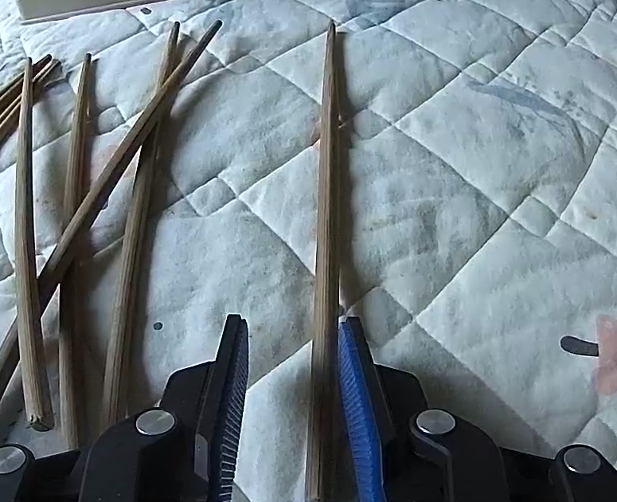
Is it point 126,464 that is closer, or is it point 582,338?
point 126,464

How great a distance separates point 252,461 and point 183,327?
0.05 meters

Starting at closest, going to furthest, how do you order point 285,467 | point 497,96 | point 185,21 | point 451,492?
point 451,492 → point 285,467 → point 497,96 → point 185,21

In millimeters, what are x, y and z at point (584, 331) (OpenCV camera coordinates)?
(89, 27, 140)

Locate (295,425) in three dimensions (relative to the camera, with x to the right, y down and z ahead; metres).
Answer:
(-0.003, 0.048, 0.130)

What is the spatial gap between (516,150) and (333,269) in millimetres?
100

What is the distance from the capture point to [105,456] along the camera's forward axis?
0.219ft

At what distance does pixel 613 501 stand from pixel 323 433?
0.264ft

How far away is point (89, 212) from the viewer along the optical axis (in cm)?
16.7

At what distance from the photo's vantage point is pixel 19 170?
0.18m

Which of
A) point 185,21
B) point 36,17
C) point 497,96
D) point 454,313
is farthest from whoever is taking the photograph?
point 36,17

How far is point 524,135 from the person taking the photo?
0.648ft

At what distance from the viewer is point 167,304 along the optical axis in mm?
156

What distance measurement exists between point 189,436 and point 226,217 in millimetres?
110

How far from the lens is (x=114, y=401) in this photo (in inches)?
5.15

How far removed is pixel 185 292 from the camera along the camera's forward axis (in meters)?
0.16

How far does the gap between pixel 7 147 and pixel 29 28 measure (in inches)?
6.28

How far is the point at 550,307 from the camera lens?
147 millimetres

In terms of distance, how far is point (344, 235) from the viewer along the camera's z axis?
0.17m

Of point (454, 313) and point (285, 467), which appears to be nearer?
point (285, 467)

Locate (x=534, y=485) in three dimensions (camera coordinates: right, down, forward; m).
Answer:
(0.036, 0.037, 0.065)

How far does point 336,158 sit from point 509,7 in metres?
0.19

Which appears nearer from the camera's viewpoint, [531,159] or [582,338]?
[582,338]
